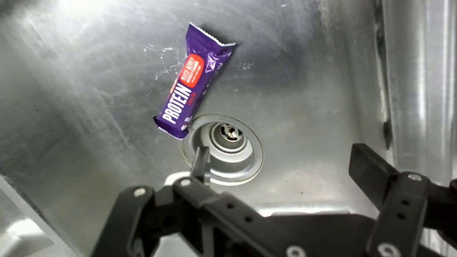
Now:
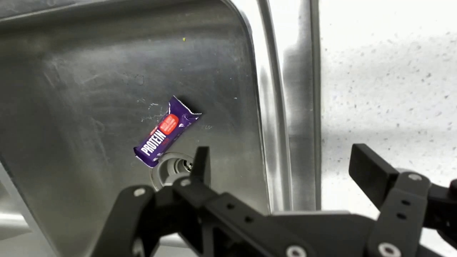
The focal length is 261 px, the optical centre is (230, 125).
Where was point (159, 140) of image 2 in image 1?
[183, 99]
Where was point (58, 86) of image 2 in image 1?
[44, 53]
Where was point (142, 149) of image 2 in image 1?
[164, 116]
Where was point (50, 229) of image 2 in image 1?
[72, 235]
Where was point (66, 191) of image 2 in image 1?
[85, 186]
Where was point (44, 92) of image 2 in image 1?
[27, 62]
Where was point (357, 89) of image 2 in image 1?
out of view
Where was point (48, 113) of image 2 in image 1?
[39, 90]
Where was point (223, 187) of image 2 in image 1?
[281, 150]
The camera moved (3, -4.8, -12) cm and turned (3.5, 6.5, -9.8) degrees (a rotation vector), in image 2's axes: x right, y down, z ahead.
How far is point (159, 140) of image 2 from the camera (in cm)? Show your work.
In image 1: (183, 99)
Lens distortion: small
Corrected for the turn = (183, 99) rotated by (-3.5, -6.5, 9.8) degrees = (156, 104)
Disparity in y = 104 - 140 = -36 px
Pixels from centre = 104 - 125 = -21 px
Depth = (focal length · move down - pixels from centre · move ahead) / disparity = (261 · (-4.8) - (-21) · (-12)) / (-36) = (-1252.8 - 252) / (-36) = -1504.8 / (-36) = 41.8 cm
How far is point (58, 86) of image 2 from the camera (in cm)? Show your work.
In image 1: (44, 53)
Lens distortion: small
Corrected for the turn = (44, 53) rotated by (-3.5, -6.5, 9.8) degrees = (15, 29)
Disparity in y = 29 - 86 = -57 px
Pixels from centre = 29 - 125 = -96 px
Depth = (focal length · move down - pixels from centre · move ahead) / disparity = (261 · (-4.8) - (-96) · (-12)) / (-57) = (-1252.8 - 1152) / (-57) = -2404.8 / (-57) = 42.2 cm
